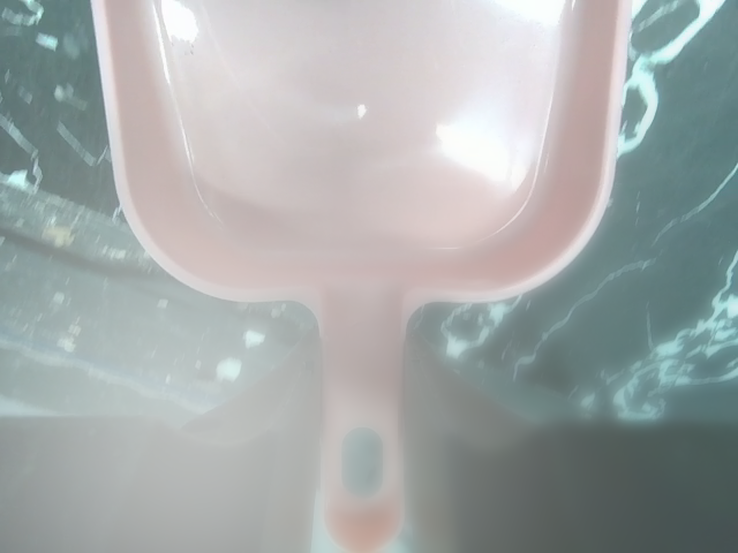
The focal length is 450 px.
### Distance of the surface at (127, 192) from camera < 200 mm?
yes

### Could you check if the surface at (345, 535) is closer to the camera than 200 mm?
yes

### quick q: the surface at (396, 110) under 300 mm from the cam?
yes

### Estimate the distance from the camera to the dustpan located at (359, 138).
roughly 151 mm

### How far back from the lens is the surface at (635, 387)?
roughly 238 mm

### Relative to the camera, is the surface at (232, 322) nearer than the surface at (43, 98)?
no

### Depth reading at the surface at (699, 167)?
roughly 167 mm

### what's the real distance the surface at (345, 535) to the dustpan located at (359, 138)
roughly 123 mm

